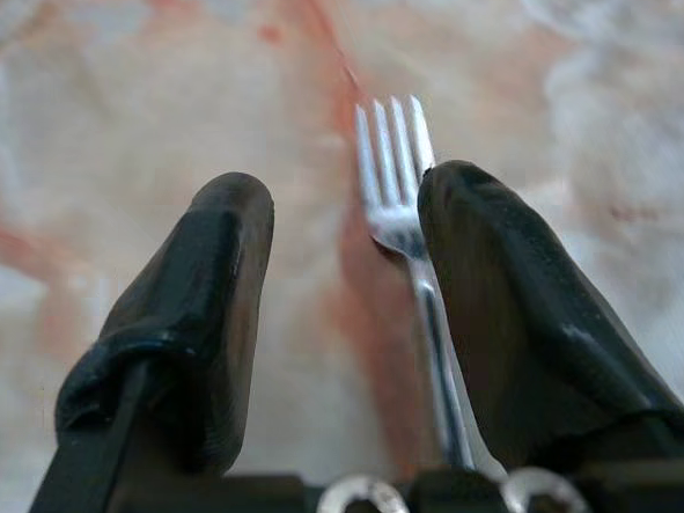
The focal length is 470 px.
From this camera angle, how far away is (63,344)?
139 mm

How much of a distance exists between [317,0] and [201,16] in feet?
0.212

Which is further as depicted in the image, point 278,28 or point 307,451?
point 278,28

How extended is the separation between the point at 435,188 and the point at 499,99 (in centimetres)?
9.9

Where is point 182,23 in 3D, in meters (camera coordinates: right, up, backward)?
(-0.087, 0.126, -0.250)

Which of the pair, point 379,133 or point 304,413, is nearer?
point 304,413

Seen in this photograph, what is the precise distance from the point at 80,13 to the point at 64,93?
0.088m

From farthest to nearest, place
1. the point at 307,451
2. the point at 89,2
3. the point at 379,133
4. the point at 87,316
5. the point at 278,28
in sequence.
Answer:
the point at 89,2 → the point at 278,28 → the point at 379,133 → the point at 87,316 → the point at 307,451

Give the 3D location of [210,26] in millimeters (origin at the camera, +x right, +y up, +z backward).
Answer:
(-70, 122, -244)

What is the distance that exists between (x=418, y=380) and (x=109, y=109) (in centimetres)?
18.5

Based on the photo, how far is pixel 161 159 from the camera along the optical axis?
0.182 metres

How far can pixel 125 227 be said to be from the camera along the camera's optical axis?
0.163 meters

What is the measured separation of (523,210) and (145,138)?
168 mm

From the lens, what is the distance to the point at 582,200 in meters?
0.144

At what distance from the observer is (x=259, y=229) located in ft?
0.299

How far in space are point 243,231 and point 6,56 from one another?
275 mm

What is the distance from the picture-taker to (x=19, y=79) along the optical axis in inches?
9.49

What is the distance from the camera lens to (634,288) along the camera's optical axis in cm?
12.5

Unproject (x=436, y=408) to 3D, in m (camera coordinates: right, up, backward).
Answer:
(0.023, -0.037, -0.113)

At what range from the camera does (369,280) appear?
0.450 feet

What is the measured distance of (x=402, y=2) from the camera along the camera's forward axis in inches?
9.03

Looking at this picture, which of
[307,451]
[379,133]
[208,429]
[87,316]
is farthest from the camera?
[379,133]

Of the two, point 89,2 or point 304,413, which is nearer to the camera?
point 304,413
